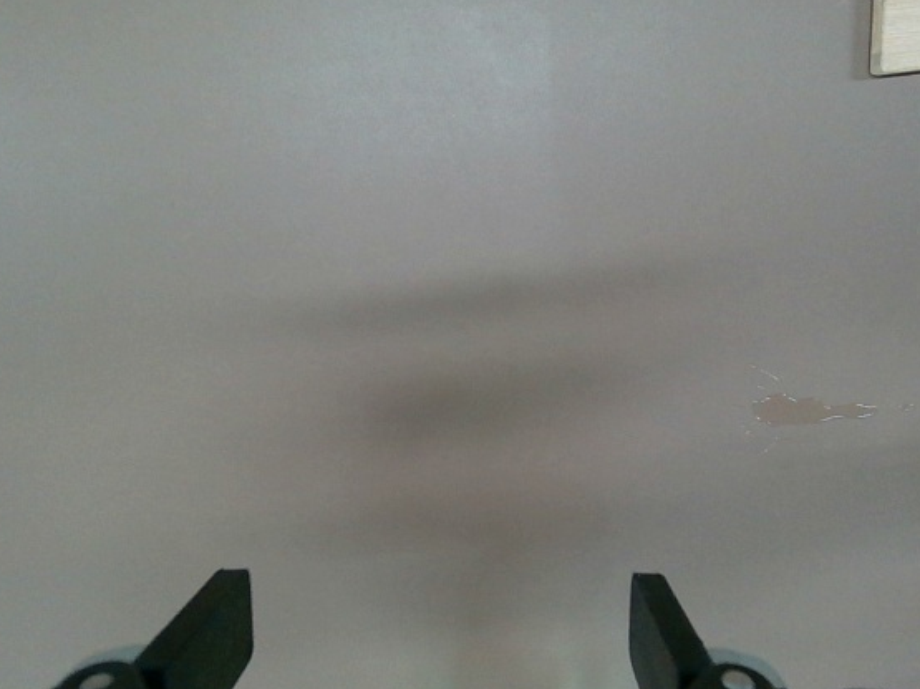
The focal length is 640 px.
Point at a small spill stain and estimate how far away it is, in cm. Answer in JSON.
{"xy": [779, 411], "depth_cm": 58.0}
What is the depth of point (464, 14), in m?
0.482
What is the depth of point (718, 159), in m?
0.515
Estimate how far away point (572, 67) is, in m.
0.493
